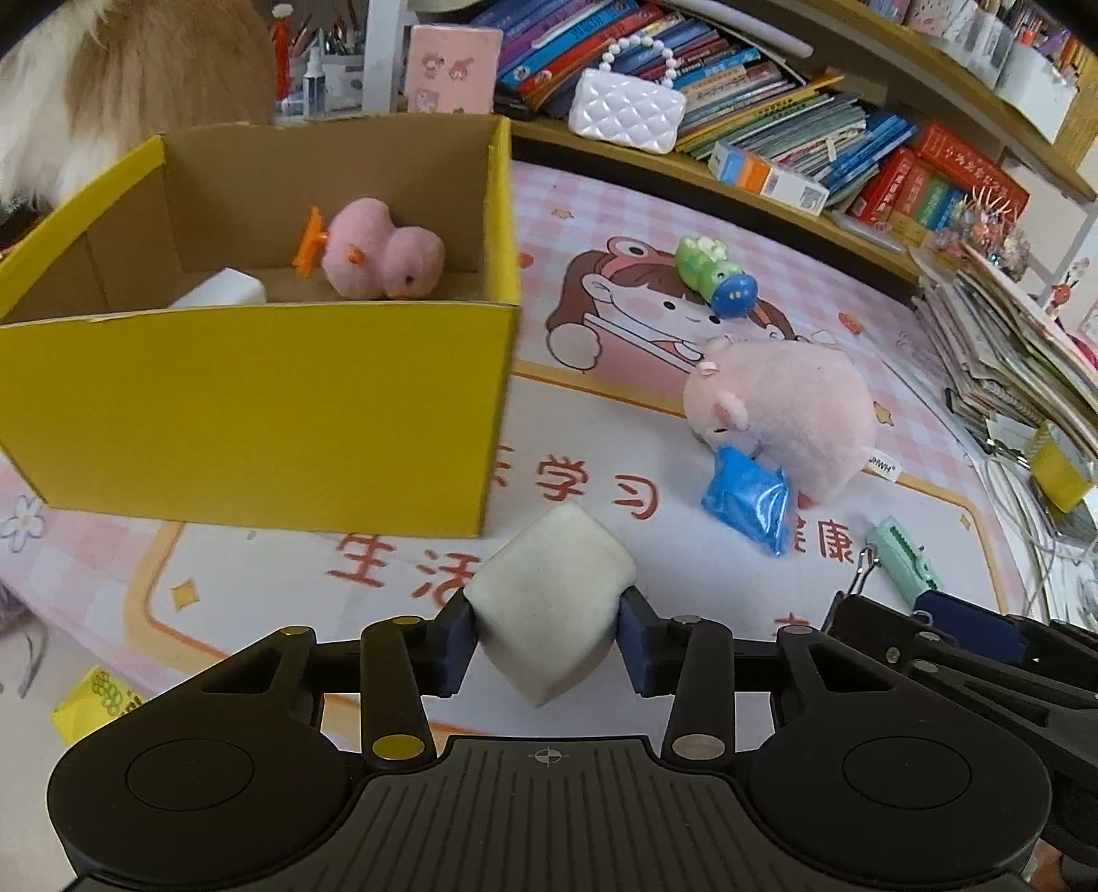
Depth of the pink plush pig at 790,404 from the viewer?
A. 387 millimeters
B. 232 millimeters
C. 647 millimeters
B
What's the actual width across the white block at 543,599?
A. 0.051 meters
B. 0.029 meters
A
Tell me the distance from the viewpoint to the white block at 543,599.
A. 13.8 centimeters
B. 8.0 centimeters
A
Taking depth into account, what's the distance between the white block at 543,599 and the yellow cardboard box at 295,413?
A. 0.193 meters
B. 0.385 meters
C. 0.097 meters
C
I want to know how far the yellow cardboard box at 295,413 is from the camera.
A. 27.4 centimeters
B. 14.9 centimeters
B
